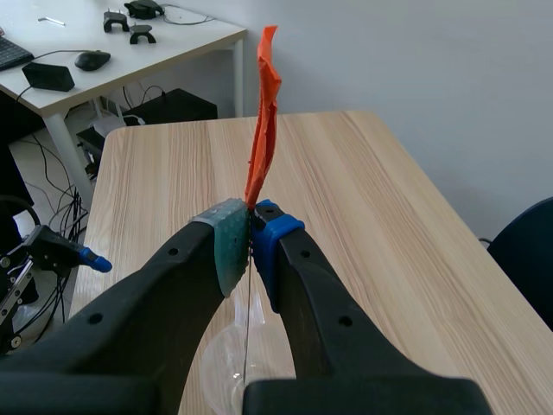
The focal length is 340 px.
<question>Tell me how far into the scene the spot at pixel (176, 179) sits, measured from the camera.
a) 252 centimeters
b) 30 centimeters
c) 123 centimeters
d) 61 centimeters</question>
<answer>d) 61 centimeters</answer>
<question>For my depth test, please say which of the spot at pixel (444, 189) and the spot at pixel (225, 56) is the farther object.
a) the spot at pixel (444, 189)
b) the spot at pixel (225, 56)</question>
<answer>b) the spot at pixel (225, 56)</answer>
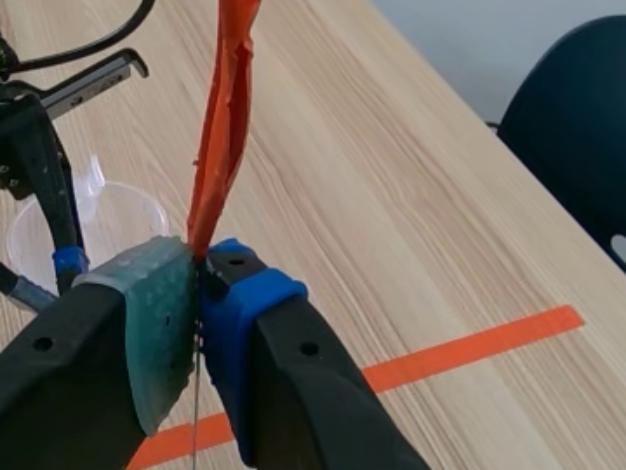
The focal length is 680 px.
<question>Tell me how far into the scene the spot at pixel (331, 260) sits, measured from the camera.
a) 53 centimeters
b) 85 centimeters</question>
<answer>a) 53 centimeters</answer>
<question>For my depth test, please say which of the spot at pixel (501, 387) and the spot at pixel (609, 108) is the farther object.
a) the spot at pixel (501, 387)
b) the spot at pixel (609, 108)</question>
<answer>b) the spot at pixel (609, 108)</answer>
